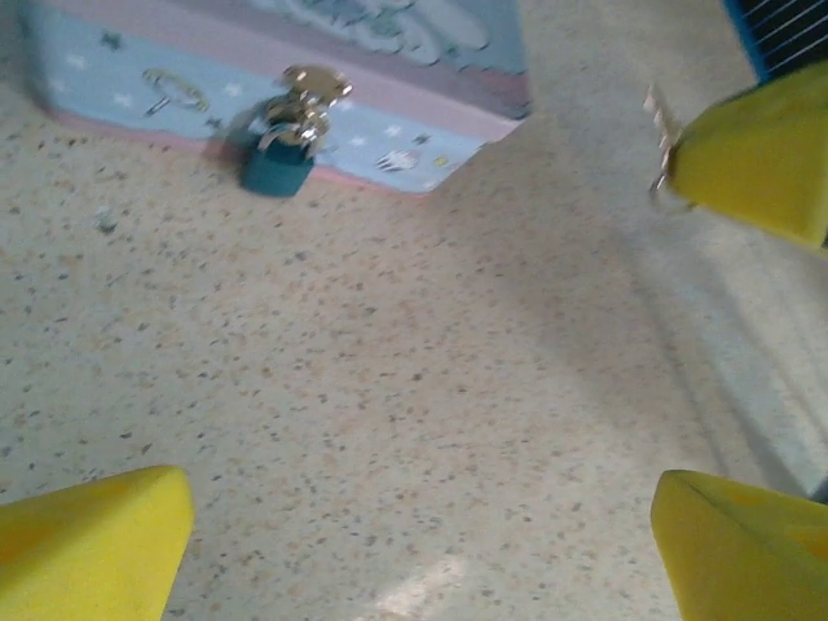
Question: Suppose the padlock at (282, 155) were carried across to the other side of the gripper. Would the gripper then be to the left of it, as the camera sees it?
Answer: Yes.

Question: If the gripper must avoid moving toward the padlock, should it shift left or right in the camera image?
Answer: Right.

